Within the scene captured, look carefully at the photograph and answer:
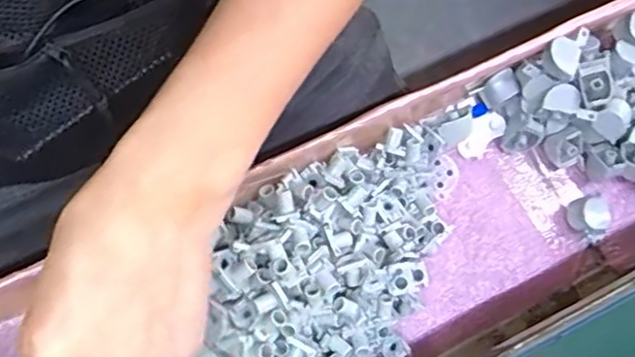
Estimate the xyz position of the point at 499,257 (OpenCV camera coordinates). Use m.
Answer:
(0.125, 0.054, 0.431)

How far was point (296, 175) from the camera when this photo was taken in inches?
15.31

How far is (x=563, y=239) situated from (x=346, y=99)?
19.5cm

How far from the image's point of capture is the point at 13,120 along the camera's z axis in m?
0.38

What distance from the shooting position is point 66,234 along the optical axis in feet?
0.94

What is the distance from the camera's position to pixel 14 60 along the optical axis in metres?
0.36

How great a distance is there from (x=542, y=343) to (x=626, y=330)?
49 millimetres

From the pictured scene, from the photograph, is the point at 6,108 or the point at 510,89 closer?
the point at 6,108

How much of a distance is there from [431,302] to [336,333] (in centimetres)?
8.0

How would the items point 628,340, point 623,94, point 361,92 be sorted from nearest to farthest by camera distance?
1. point 628,340
2. point 623,94
3. point 361,92

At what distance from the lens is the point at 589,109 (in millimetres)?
415

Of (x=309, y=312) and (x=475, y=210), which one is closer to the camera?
(x=309, y=312)

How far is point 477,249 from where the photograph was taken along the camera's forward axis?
43.1 centimetres

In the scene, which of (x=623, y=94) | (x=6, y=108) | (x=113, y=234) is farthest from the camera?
(x=623, y=94)

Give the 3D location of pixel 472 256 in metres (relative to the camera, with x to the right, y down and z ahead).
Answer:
(0.106, 0.053, 0.430)

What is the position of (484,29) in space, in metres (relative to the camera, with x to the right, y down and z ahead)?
(0.316, -0.283, 1.194)

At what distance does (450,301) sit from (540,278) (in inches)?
2.63

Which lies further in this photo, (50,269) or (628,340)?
(628,340)

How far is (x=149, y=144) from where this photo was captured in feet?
0.93

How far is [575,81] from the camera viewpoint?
420mm

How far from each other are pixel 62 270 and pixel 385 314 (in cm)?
19.8

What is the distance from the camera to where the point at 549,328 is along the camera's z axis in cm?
33.0

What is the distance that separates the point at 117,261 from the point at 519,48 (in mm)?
286
